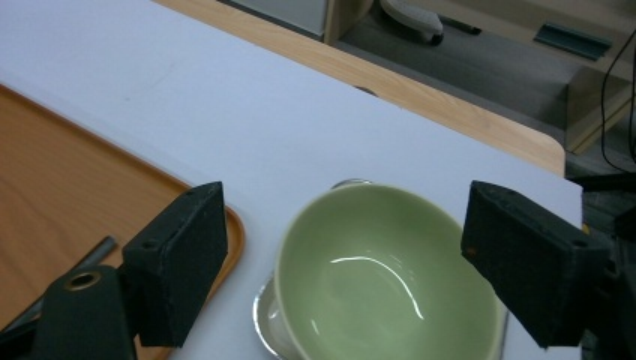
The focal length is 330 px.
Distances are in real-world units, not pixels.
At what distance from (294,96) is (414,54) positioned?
1.455 metres

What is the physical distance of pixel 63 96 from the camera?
317 millimetres

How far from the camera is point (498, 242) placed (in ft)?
0.270

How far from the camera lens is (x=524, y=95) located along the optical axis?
4.958 ft

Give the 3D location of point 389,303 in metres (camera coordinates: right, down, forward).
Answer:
(0.048, 0.083, 0.217)

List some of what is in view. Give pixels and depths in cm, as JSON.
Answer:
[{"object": "bowl", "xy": [383, 285], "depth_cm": 22.3}]

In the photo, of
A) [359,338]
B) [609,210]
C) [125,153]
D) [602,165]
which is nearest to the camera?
[359,338]

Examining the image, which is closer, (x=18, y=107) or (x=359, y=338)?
(x=359, y=338)

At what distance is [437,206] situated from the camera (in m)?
0.203

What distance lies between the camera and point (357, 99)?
1.213 ft

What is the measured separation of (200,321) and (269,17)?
5.201ft

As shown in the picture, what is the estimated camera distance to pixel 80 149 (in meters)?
0.277

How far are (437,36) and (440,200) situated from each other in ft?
5.423

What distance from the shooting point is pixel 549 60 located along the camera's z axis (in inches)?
68.87

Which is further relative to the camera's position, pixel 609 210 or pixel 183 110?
pixel 609 210

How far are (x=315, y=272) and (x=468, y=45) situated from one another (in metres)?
1.892

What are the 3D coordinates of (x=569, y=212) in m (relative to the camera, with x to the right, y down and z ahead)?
(0.236, 0.031, 0.302)

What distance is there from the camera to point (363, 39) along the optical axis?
5.401 feet
